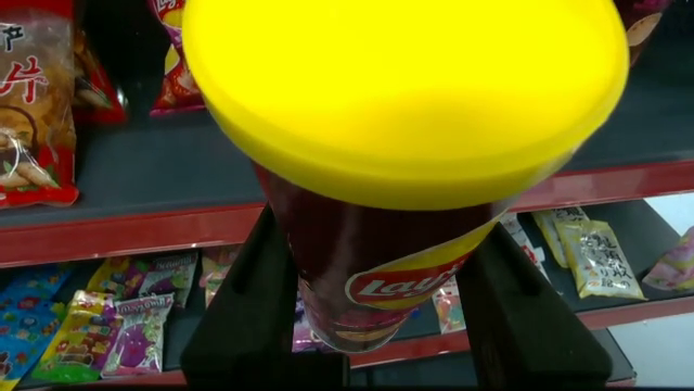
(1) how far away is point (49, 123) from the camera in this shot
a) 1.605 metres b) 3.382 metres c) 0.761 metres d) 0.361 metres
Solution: d
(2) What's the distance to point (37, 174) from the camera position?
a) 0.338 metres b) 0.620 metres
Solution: a
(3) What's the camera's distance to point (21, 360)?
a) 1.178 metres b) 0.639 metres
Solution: b
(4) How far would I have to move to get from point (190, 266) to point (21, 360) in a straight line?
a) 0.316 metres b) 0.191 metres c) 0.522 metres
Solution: a
